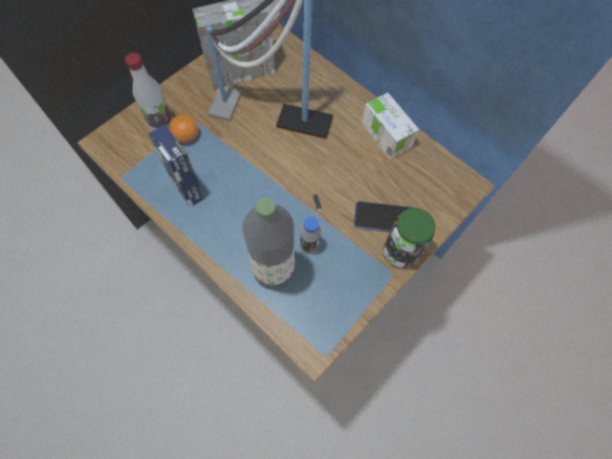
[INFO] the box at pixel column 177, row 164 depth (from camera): 35.3 in
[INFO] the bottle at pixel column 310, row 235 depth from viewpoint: 36.6 in
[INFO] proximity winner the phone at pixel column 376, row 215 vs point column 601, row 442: the phone at pixel column 376, row 215
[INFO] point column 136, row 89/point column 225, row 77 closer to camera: point column 136, row 89
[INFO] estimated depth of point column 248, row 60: 45.0 in
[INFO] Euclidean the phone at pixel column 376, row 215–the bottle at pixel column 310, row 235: 7.8 in
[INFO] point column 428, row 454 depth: 56.7 in
